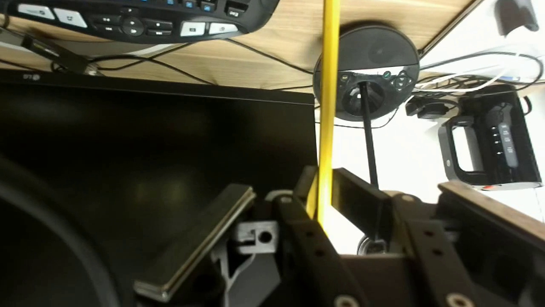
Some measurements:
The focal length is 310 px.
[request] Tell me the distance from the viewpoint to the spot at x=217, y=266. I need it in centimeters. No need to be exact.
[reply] Maybe 9 centimeters.
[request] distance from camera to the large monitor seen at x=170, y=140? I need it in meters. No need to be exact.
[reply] Approximately 0.39 meters.
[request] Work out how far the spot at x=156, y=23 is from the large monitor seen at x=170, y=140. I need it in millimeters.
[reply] Roughly 135 millimeters.
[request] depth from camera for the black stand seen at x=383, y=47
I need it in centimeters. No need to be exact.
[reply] It's roughly 43 centimeters from the lens.
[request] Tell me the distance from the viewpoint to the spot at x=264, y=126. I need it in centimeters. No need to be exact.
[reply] Around 42 centimeters.
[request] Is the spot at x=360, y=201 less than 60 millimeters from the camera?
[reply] no
